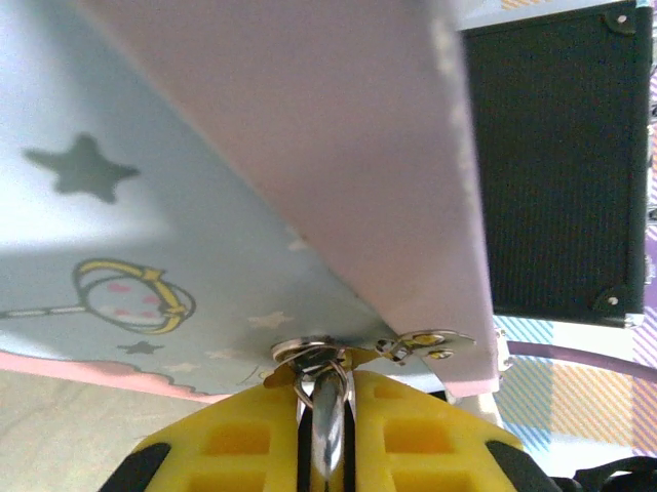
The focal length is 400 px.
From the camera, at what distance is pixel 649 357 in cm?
51.4

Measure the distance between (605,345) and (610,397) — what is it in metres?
0.065

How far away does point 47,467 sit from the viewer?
11.2cm

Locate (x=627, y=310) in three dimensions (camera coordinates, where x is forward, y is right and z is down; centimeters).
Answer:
(34.9, 26.7, 5.5)

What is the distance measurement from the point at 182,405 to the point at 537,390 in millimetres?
550

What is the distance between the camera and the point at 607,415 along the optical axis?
516 millimetres

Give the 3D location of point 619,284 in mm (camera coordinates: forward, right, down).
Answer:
(354, 264, 33)

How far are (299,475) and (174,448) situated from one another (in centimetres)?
2.0

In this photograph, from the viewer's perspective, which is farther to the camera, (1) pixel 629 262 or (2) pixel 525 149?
(2) pixel 525 149

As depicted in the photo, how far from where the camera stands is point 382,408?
73 mm

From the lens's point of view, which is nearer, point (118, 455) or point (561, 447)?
point (118, 455)

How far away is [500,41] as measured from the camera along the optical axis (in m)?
0.443

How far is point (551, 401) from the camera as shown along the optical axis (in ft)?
1.788

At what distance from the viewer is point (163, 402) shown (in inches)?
5.86

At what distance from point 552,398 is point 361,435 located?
0.596 metres

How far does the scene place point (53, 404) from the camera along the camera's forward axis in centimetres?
11.3

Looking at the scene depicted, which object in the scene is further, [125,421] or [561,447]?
[561,447]
